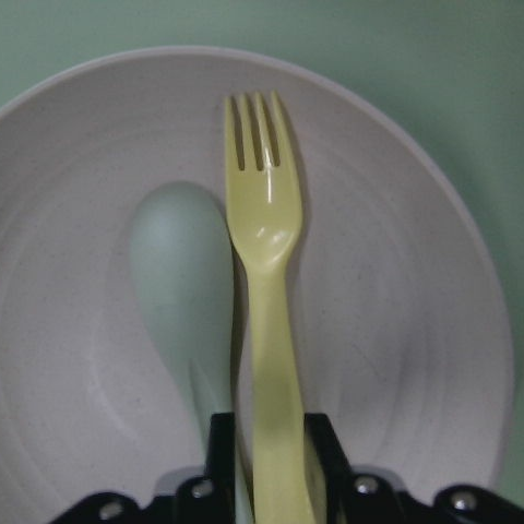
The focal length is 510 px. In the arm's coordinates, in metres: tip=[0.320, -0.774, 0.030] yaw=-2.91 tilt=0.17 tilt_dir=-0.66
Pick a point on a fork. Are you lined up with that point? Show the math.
Fork: at (264, 201)
Spot straight below the gripper: (269, 442)
Gap right in the picture ≈ 0.000 m
Gap up in the picture ≈ 0.078 m
Picture right, in the arm's axes = (cos(yaw), sin(yaw)) = (cos(-2.91), sin(-2.91)) = (-0.973, -0.230)
Picture up, in the arm's axes = (-sin(yaw), cos(yaw)) = (0.230, -0.973)
Move = gap right * picture right + gap up * picture up = 0.000 * (-0.973, -0.230) + 0.078 * (0.230, -0.973) = (0.018, -0.076) m
New position = tip + move = (0.320, -0.774) + (0.018, -0.076) = (0.338, -0.850) m
Length of the move = sqrt(0.018^2 + (-0.076)^2) = 0.078 m
Lined up (within 0.02 m)? 0.078 >= 0.02, so no
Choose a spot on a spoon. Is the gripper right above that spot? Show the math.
Spoon: at (179, 239)
Spot straight below the gripper: (269, 442)
Gap right in the picture ≈ -0.028 m
Gap up in the picture ≈ 0.066 m
Picture right, in the arm's axes = (cos(yaw), sin(yaw)) = (cos(-2.91), sin(-2.91)) = (-0.973, -0.230)
Picture up, in the arm's axes = (-sin(yaw), cos(yaw)) = (0.230, -0.973)
Move = gap right * picture right + gap up * picture up = -0.028 * (-0.973, -0.230) + 0.066 * (0.230, -0.973) = (0.042, -0.058) m
New position = tip + move = (0.320, -0.774) + (0.042, -0.058) = (0.362, -0.832) m
Length of the move = sqrt(0.042^2 + (-0.058)^2) = 0.072 m
Lined up (within 0.02 m)? 0.072 >= 0.02, so no
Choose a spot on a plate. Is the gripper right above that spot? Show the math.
Plate: at (31, 392)
Spot straight below the gripper: (269, 442)
Gap right in the picture ≈ -0.086 m
Gap up in the picture ≈ 0.013 m
Picture right, in the arm's axes = (cos(yaw), sin(yaw)) = (cos(-2.91), sin(-2.91)) = (-0.973, -0.230)
Picture up, in the arm's axes = (-sin(yaw), cos(yaw)) = (0.230, -0.973)
Move = gap right * picture right + gap up * picture up = -0.086 * (-0.973, -0.230) + 0.013 * (0.230, -0.973) = (0.087, 0.007) m
New position = tip + move = (0.320, -0.774) + (0.087, 0.007) = (0.407, -0.767) m
Length of the move = sqrt(0.087^2 + 0.007^2) = 0.087 m
Lined up (within 0.02 m)? 0.087 >= 0.02, so no
